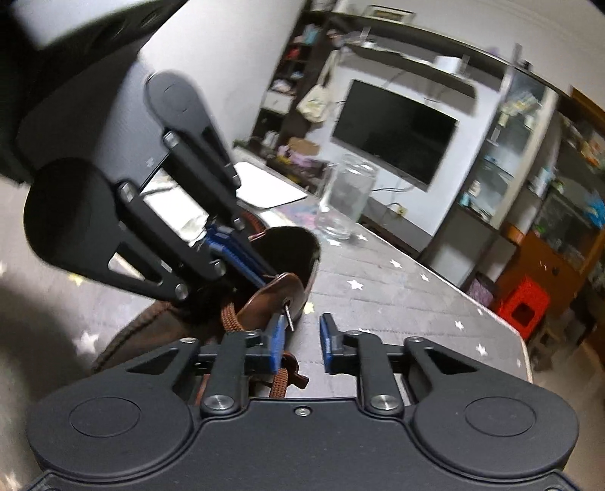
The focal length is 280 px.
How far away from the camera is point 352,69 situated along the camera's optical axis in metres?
2.156

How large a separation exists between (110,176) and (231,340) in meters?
0.081

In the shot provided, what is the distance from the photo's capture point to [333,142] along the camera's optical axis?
2.455 metres

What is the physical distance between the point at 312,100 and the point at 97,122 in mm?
2561

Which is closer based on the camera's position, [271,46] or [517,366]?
[517,366]

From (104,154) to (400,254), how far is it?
0.539 metres

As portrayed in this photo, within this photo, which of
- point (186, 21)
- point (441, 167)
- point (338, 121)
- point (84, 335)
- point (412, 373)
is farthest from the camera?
point (338, 121)

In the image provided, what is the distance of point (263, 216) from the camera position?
1.557ft

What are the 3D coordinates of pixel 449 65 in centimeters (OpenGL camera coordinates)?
(105.8, 133.6, -152.3)

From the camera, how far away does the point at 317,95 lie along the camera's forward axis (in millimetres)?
2276

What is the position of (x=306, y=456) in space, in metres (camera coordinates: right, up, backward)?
(0.000, -0.035, -0.039)

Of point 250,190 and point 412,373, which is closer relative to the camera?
point 412,373

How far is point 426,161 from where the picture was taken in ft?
6.590

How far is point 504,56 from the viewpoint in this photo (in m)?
1.232

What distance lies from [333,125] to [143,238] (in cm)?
258.3

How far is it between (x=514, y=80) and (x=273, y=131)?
2147 millimetres

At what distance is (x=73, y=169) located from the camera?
0.077 meters

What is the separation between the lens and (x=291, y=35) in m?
2.081

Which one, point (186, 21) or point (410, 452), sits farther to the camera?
point (186, 21)

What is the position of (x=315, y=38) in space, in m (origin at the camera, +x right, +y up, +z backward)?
(0.104, 1.887, -1.999)

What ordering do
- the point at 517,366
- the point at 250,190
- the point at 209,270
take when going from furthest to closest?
1. the point at 250,190
2. the point at 517,366
3. the point at 209,270

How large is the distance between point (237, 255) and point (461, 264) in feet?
7.091

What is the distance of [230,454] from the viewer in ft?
0.125
